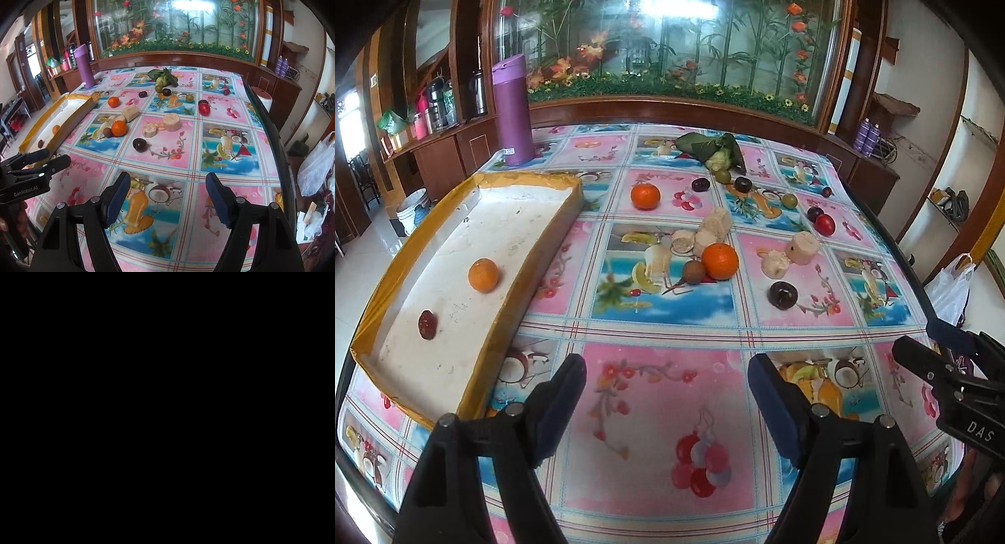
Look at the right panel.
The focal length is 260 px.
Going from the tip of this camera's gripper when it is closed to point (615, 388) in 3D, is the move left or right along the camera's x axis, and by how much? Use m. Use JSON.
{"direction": "left", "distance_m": 0.035}

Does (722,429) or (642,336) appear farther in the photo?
(642,336)

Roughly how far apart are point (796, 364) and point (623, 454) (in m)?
0.15

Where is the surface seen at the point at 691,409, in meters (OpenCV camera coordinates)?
(0.018, 0.083, 0.163)

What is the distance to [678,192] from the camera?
0.34m

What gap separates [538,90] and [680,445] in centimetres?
148.4

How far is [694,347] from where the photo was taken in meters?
0.20

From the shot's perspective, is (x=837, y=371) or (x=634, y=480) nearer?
(x=634, y=480)

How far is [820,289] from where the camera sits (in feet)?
0.81

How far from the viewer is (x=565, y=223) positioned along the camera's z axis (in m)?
0.25

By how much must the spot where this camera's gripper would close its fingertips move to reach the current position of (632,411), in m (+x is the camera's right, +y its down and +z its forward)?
(-0.023, 0.049, 0.028)

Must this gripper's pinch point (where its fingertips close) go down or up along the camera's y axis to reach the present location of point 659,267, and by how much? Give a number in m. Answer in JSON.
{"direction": "up", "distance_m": 0.055}

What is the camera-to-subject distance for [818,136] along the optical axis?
1.03 metres

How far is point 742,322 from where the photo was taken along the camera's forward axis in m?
0.21

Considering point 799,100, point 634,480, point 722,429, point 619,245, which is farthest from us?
point 799,100

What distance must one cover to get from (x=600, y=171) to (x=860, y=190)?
4.813 feet

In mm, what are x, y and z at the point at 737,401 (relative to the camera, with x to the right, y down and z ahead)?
(51, 81, 169)

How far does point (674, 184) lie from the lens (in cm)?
35.2

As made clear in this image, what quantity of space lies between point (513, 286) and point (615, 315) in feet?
0.28

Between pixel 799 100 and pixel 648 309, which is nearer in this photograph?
pixel 648 309

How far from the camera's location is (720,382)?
178mm

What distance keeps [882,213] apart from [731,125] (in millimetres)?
1135

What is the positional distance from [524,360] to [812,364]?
9.35 inches

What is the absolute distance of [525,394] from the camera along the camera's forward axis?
0.15 metres

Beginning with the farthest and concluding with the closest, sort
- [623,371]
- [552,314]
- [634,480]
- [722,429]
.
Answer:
[552,314]
[623,371]
[722,429]
[634,480]

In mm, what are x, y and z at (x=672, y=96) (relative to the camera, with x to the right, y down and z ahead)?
(28, -926, 986)

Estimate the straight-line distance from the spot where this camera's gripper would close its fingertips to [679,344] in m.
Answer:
0.07
